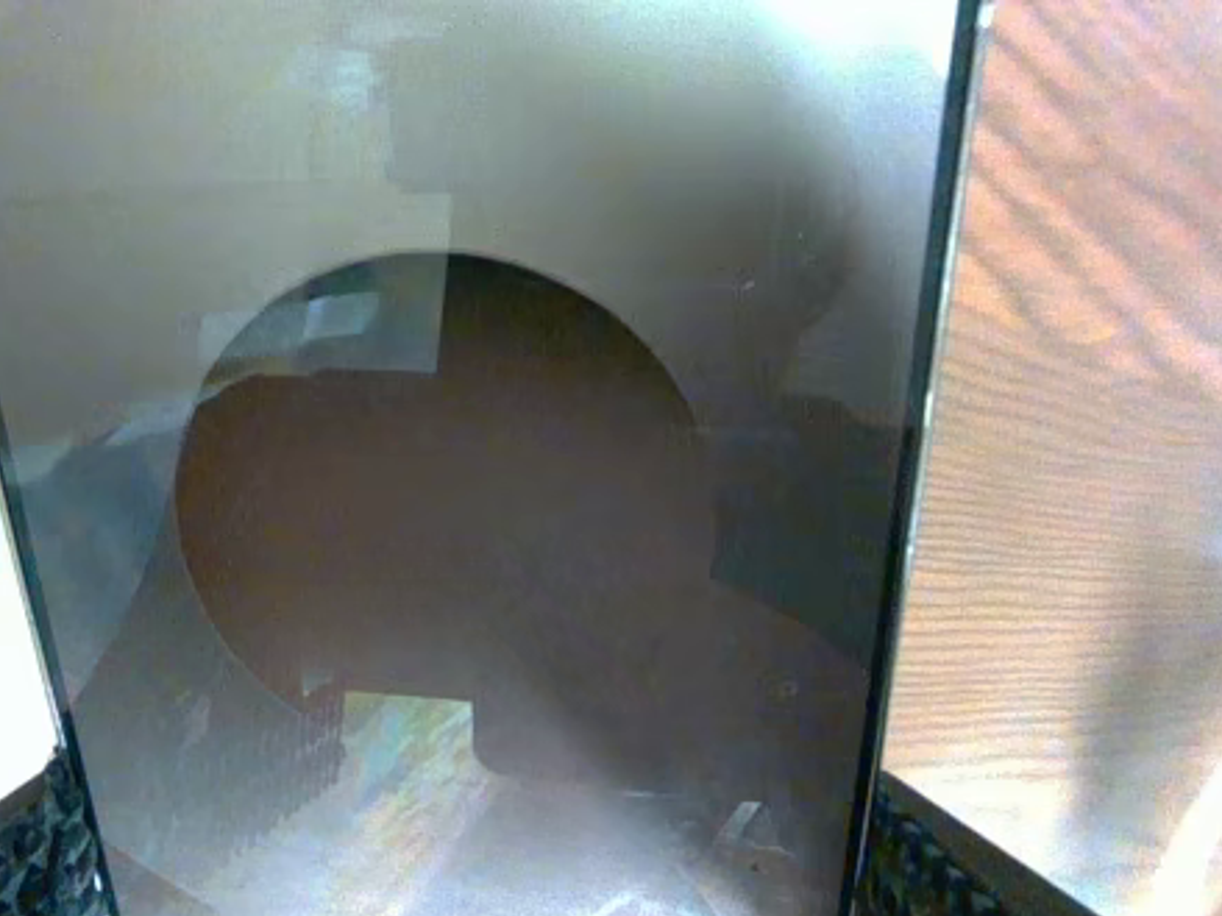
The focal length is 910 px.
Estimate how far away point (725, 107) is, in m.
0.07
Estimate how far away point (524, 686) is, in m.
0.09
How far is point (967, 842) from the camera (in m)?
0.08
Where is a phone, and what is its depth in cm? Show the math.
Position in the image: (452, 277)
Edges: (6, 499), (911, 499)
Span in pixels = 911 − 6 = 905 px
True span ≈ 8.0 cm
Distance = focal length × true span ÷ span in pixels = 910 × 8.0 ÷ 905 = 8.0 cm
